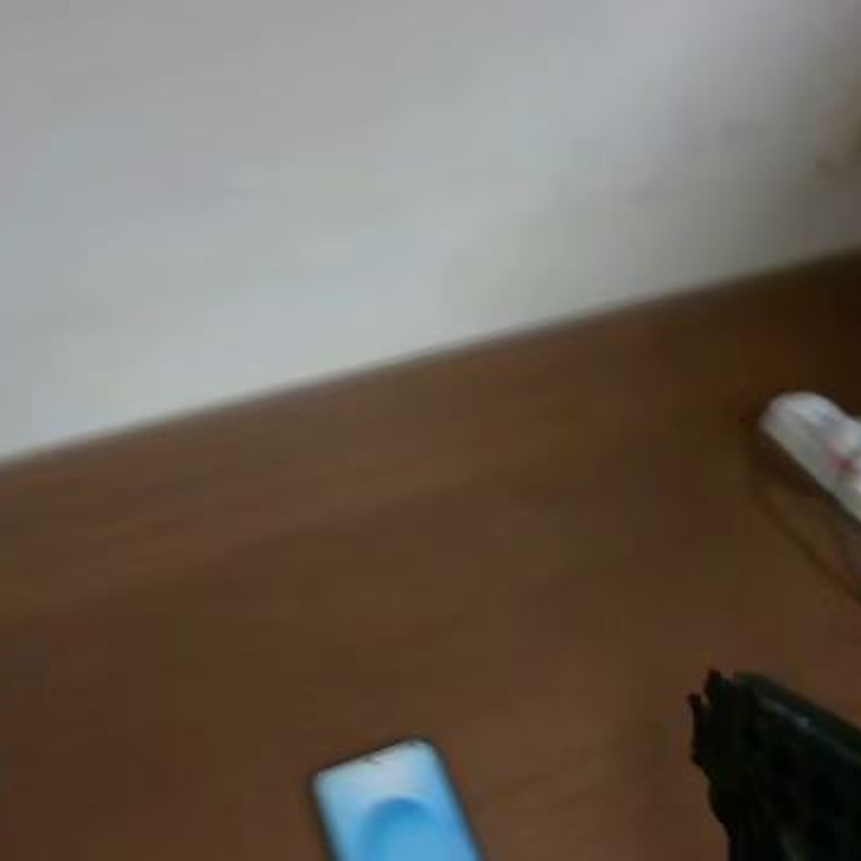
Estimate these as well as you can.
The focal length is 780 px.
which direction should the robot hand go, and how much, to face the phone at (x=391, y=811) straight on About 2 cm to the right and 33 cm down.
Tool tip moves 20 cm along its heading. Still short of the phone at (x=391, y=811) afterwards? Yes.
